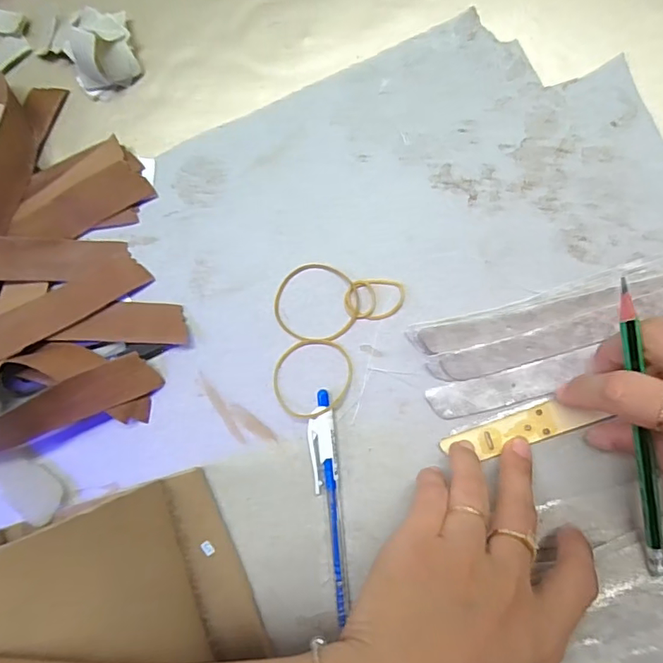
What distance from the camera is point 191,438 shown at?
293 millimetres

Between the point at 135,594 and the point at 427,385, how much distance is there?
0.176 meters

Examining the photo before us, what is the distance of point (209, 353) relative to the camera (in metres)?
0.294

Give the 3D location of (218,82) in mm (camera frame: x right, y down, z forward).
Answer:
(-68, -150, 304)

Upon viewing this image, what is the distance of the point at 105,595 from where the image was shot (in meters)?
0.216

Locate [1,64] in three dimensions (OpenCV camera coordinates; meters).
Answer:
(-0.200, -0.162, 0.307)

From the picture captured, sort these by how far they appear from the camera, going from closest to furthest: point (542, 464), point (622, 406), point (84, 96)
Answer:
point (622, 406) < point (542, 464) < point (84, 96)

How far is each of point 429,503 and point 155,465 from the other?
16.6 centimetres

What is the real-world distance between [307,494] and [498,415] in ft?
0.375

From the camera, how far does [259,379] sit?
288 millimetres

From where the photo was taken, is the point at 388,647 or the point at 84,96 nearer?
the point at 388,647

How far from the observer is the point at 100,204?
300mm

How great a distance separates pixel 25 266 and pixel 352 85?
0.217 m

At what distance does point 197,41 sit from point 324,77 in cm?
8.3

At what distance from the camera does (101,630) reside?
0.209 metres

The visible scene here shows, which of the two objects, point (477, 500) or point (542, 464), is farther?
point (542, 464)

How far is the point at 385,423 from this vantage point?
0.282 m

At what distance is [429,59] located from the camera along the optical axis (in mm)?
289

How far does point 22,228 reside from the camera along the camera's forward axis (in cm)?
29.4

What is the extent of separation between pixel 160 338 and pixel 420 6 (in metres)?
0.243

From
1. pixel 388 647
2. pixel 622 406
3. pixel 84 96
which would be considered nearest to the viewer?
pixel 388 647

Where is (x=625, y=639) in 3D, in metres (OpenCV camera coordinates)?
(0.151, 0.157, 0.258)

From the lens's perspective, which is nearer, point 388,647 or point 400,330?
point 388,647
